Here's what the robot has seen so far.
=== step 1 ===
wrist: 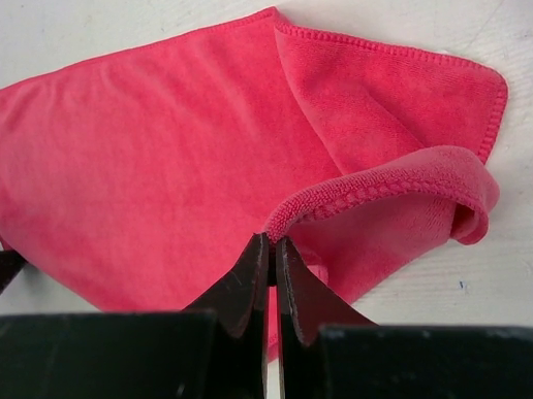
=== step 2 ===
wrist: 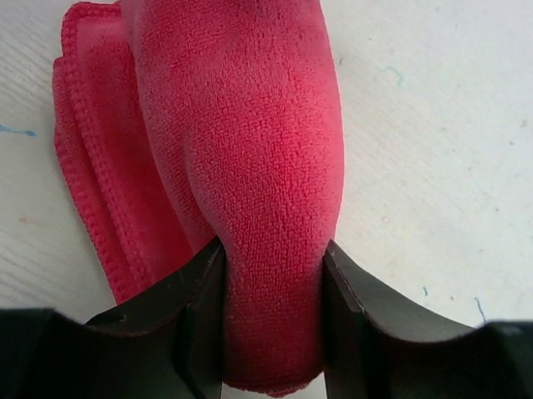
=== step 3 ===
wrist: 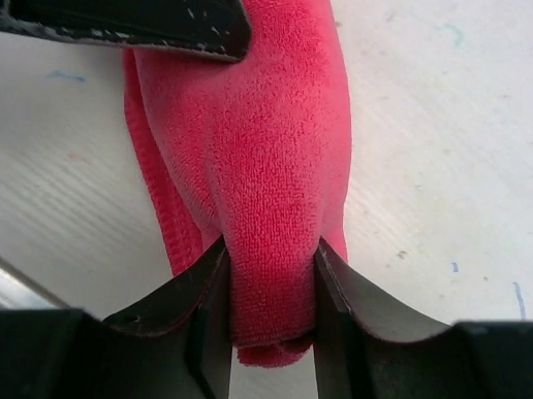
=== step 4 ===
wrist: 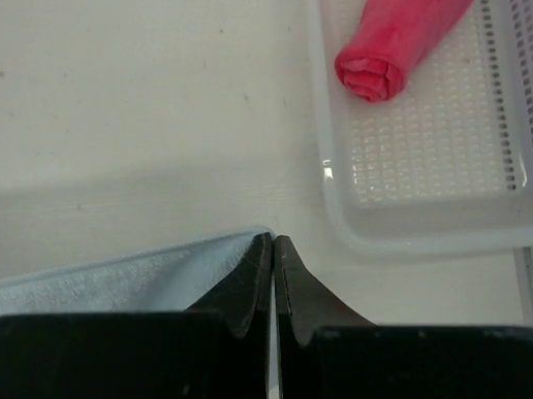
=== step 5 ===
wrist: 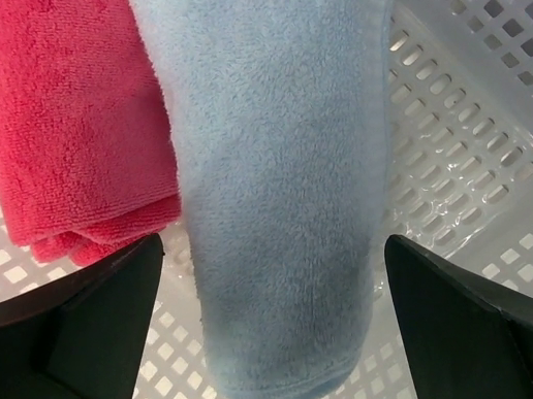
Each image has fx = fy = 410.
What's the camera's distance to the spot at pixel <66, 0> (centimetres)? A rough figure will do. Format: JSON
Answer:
{"answer_cm": 15}
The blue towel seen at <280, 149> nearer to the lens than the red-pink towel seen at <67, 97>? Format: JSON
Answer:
{"answer": true}
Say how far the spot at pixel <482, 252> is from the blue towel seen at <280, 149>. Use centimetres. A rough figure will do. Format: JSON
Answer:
{"answer_cm": 14}
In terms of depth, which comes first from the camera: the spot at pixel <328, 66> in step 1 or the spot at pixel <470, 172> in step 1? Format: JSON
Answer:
{"answer": "spot at pixel <470, 172> in step 1"}
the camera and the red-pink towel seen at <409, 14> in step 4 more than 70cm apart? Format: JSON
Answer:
{"answer": false}
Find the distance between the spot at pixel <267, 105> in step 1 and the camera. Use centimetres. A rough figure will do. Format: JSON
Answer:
{"answer_cm": 29}
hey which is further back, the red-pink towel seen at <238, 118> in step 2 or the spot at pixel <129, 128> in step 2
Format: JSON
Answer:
{"answer": "spot at pixel <129, 128> in step 2"}
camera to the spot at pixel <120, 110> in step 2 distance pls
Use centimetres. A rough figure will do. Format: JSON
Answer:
{"answer_cm": 16}
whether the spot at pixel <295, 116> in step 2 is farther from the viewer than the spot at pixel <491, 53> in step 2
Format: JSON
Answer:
{"answer": false}
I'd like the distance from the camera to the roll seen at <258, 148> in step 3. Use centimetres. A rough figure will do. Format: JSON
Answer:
{"answer_cm": 12}
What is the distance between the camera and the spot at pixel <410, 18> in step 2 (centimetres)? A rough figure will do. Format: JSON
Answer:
{"answer_cm": 25}
